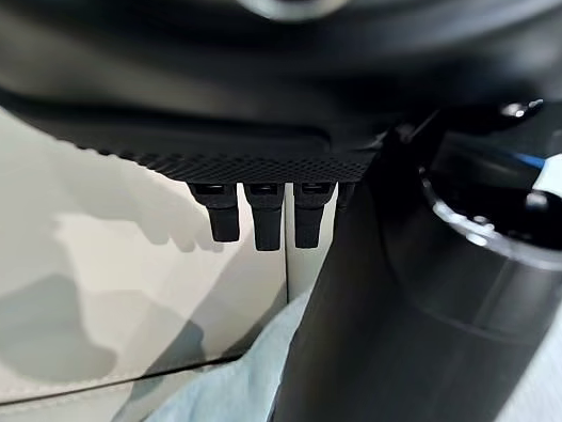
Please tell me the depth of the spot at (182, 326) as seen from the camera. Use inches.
8.3
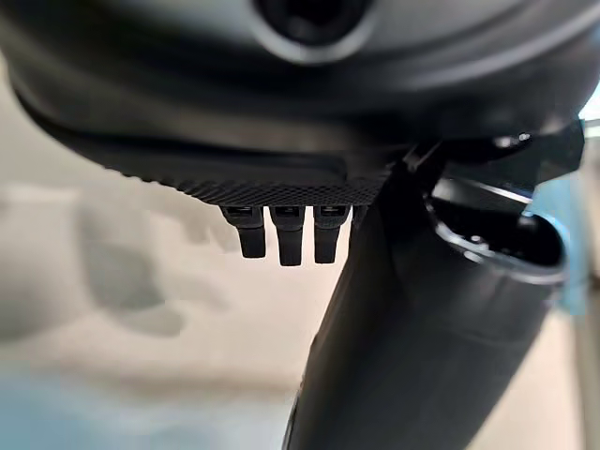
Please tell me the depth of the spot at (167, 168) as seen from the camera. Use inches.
2.5
